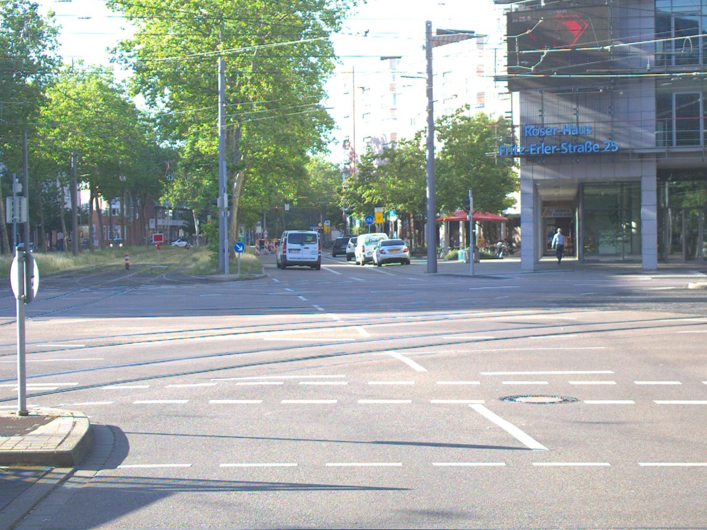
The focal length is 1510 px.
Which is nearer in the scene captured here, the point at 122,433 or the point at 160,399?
the point at 122,433

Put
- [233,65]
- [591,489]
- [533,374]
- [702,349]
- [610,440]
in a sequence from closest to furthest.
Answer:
[591,489] → [610,440] → [533,374] → [702,349] → [233,65]

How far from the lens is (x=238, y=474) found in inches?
389

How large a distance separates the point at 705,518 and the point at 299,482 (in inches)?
102

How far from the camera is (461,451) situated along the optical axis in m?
11.1

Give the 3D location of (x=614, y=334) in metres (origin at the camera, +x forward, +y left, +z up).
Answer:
(23.97, -4.14, -1.10)

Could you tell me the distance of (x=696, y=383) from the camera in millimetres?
16144

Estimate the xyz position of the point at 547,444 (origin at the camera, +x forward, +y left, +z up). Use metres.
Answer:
(11.48, -1.47, -1.35)

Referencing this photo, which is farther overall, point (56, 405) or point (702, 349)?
point (702, 349)

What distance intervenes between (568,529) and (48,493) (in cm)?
316

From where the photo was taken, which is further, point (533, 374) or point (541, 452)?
point (533, 374)

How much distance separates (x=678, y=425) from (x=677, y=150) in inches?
1982

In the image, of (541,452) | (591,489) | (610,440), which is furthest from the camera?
(610,440)

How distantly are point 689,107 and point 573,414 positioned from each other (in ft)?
167

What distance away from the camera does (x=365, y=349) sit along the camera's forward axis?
2125cm

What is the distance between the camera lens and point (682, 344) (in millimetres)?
21015

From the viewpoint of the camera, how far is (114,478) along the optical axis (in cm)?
986

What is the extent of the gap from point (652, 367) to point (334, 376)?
3.86m

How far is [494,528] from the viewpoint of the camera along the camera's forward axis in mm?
8132

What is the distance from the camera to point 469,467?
33.6 feet

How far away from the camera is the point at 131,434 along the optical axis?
11956 millimetres

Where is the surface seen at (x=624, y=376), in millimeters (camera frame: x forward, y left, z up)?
(16815, -3008, -1234)

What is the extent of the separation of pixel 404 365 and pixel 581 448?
7.10 m
